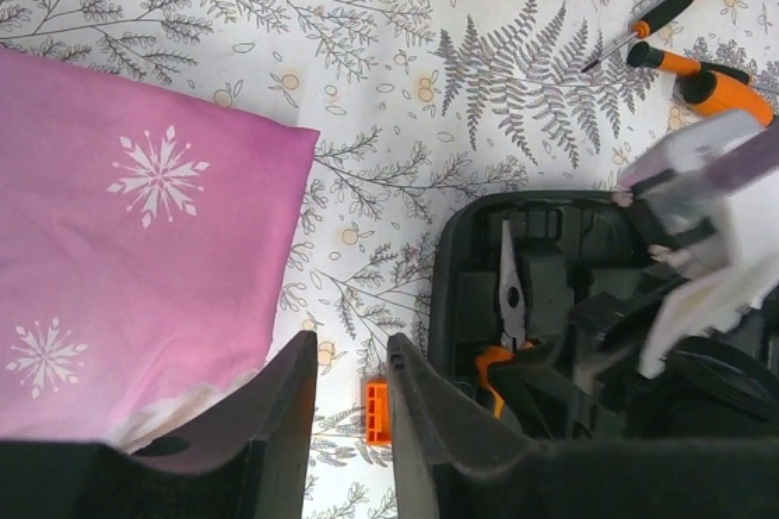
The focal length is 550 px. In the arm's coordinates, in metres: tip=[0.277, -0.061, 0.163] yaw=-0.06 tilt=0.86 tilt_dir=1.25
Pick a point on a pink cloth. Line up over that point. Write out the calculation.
Pink cloth: at (102, 217)
Where the gripper would land: (281, 296)
Gap right in the image: about -0.078 m
Gap up in the image: about 0.038 m
Image right, in the arm's axes = (cos(yaw), sin(yaw)) = (cos(-0.06), sin(-0.06)) = (0.998, -0.060)
Image up, in the arm's axes = (-sin(yaw), cos(yaw)) = (0.060, 0.998)
Move = gap right * image right + gap up * image up = -0.078 * (0.998, -0.060) + 0.038 * (0.060, 0.998) = (-0.076, 0.043) m
Target = tip + move = (0.277, -0.061) + (-0.076, 0.043) = (0.201, -0.018) m
Length of the move = sqrt((-0.076)^2 + 0.043^2) = 0.087 m
Lined up before the move (within 0.02 m)? 0.087 >= 0.02, so no
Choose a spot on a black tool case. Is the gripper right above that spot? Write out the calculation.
Black tool case: at (581, 248)
Where the gripper would land: (281, 296)
Gap right in the image: about 0.191 m
Gap up in the image: about 0.024 m
Image right, in the arm's axes = (cos(yaw), sin(yaw)) = (cos(-0.06), sin(-0.06)) = (0.998, -0.060)
Image up, in the arm's axes = (-sin(yaw), cos(yaw)) = (0.060, 0.998)
Move = gap right * image right + gap up * image up = 0.191 * (0.998, -0.060) + 0.024 * (0.060, 0.998) = (0.192, 0.012) m
Target = tip + move = (0.277, -0.061) + (0.192, 0.012) = (0.469, -0.049) m
Length of the move = sqrt(0.192^2 + 0.012^2) = 0.192 m
Lined up (within 0.02 m)? 0.192 >= 0.02, so no
